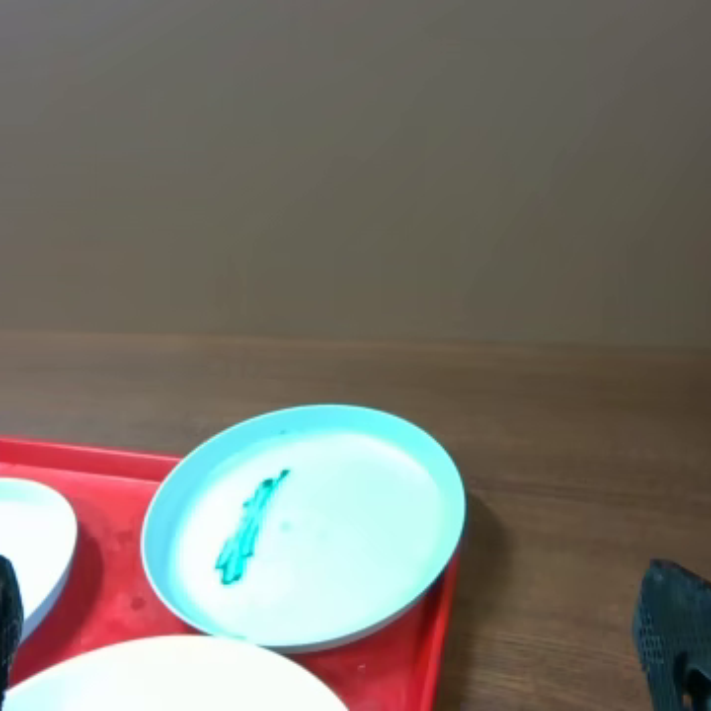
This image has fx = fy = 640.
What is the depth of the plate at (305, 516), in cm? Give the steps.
True span ≈ 18.0 cm
Edges: (143, 528), (461, 528)
Span in pixels = 461 - 143 = 318 px
Depth = focal length × true span / span in pixels = 640 × 18.0 / 318 = 36.2 cm
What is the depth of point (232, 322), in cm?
69.5
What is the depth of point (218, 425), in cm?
52.4
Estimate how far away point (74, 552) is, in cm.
36.6
